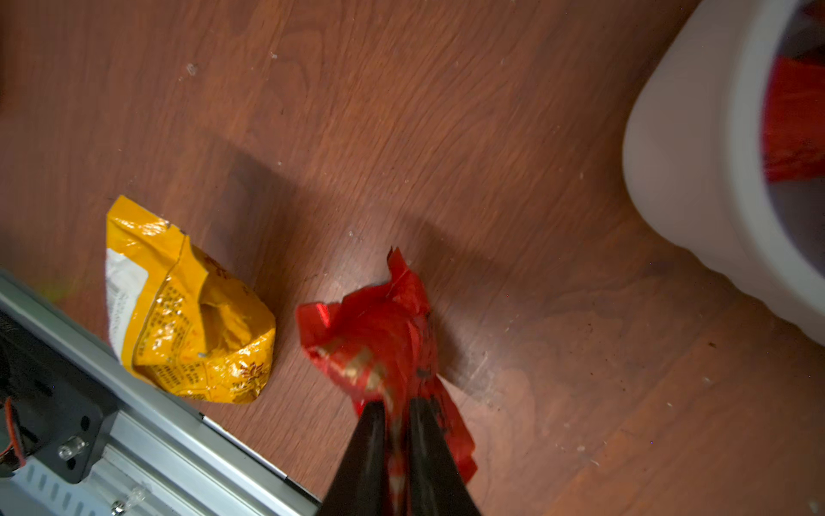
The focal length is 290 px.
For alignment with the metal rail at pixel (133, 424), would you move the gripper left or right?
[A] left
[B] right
[A] left

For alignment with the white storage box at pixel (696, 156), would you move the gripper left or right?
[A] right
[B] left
[A] right

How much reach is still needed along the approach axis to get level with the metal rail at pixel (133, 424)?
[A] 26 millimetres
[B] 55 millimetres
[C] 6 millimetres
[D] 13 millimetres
[B] 55 millimetres

